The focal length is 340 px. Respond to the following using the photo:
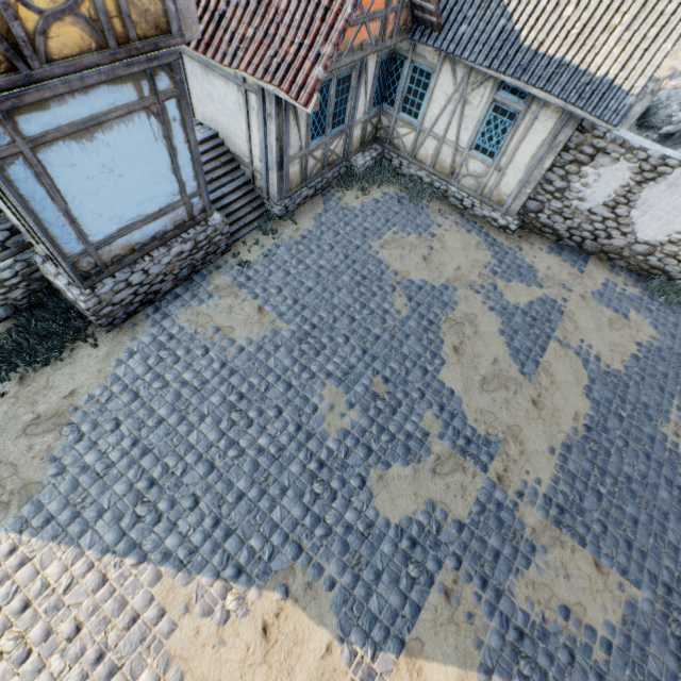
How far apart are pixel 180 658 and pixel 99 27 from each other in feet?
27.4

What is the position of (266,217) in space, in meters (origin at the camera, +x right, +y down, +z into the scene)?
(-1.97, -3.27, 9.06)

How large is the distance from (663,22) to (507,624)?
1134cm

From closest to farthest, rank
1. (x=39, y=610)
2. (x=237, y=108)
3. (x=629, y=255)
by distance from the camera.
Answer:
(x=39, y=610)
(x=237, y=108)
(x=629, y=255)

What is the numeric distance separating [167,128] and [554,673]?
34.3 ft

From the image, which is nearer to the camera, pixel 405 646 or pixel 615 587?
pixel 405 646

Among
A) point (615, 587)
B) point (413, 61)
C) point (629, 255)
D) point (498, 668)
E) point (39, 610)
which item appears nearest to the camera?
point (39, 610)

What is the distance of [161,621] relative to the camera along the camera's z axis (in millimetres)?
4789

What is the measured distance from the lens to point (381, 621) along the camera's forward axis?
5.13 metres

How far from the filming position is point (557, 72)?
738 cm

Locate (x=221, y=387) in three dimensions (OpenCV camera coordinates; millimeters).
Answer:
(-2314, 923, 6641)

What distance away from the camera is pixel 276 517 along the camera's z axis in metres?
5.64

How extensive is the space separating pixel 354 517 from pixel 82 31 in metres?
7.82

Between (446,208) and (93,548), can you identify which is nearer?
(93,548)

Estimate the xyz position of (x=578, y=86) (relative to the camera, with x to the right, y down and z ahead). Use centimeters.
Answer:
(508, -542, 728)

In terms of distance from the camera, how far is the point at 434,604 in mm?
5332

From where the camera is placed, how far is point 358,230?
31.1 ft

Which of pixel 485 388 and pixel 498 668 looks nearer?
pixel 498 668

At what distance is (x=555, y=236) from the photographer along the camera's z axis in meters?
10.3

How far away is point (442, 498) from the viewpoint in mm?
6156

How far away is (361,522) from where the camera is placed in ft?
18.9

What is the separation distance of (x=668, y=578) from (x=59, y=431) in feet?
35.9

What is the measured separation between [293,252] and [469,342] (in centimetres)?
489
